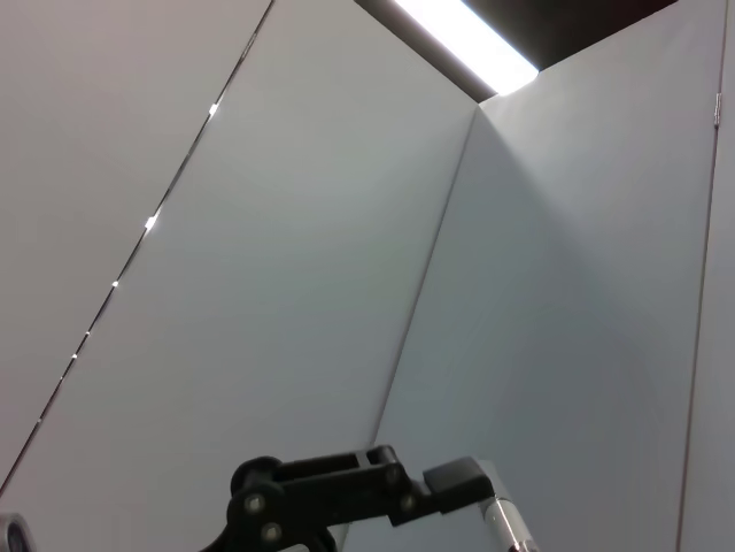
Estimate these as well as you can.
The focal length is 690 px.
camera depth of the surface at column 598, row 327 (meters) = 0.72
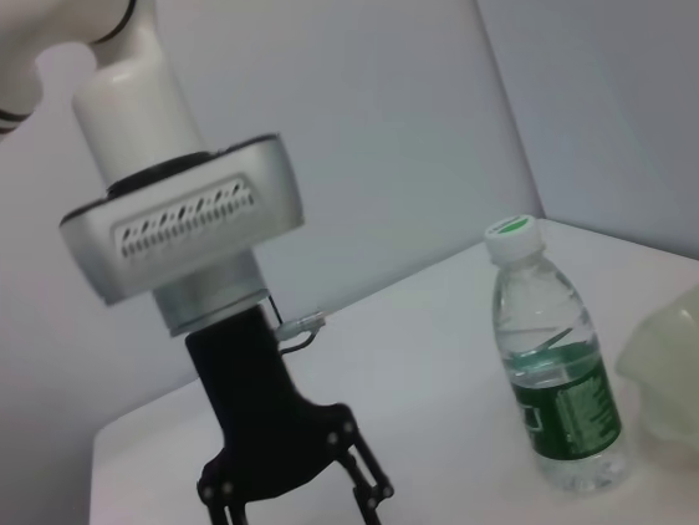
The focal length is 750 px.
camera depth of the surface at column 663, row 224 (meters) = 0.75
